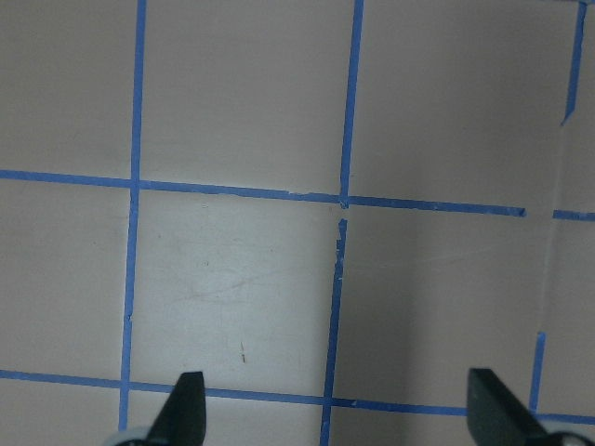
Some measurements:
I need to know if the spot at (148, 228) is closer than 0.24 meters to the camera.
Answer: no
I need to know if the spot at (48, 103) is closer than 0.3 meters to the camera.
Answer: no
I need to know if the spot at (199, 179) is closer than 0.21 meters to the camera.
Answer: no
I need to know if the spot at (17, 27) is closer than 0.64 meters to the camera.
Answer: yes
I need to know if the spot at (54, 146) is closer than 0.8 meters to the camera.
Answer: yes
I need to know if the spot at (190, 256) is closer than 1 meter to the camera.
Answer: yes
